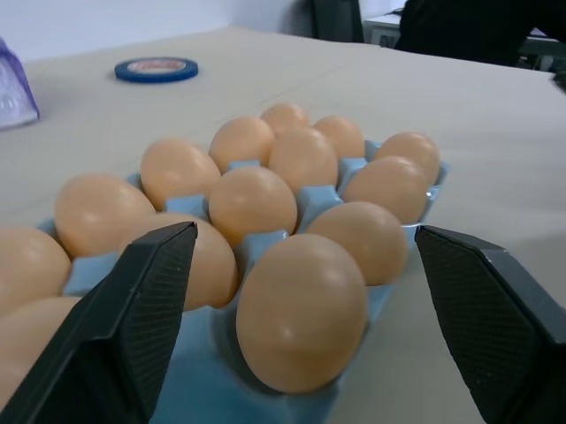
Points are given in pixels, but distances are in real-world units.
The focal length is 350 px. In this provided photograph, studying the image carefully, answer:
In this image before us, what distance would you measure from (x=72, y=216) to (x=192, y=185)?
5.5 cm

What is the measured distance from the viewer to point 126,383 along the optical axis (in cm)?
6.1

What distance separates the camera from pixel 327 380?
105mm

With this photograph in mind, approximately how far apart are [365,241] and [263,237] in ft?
0.140

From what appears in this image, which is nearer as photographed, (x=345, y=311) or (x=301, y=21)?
(x=345, y=311)

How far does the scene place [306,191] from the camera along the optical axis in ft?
0.606

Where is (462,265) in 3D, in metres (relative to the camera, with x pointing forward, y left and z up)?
(0.080, -0.041, -0.012)

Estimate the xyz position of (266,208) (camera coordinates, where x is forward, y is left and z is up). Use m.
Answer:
(0.152, 0.007, 0.002)

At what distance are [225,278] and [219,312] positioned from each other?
1.7 cm

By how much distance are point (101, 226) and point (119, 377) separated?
10.2 centimetres

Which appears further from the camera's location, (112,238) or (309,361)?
(112,238)

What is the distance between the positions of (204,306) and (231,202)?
52 millimetres

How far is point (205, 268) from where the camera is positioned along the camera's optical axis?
12.6cm

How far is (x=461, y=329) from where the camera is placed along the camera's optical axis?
0.261 feet

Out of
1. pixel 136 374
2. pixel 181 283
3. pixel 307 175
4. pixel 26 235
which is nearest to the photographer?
pixel 136 374

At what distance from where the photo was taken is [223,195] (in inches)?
6.22

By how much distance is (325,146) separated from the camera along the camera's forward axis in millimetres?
201

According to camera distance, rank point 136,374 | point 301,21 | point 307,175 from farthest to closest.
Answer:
point 301,21
point 307,175
point 136,374

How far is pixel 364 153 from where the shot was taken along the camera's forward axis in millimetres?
235

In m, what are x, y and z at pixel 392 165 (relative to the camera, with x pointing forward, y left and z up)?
(0.188, -0.059, 0.025)

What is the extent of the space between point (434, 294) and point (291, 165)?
4.62 inches

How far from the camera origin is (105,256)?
0.139m

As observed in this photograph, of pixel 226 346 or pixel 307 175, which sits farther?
pixel 307 175
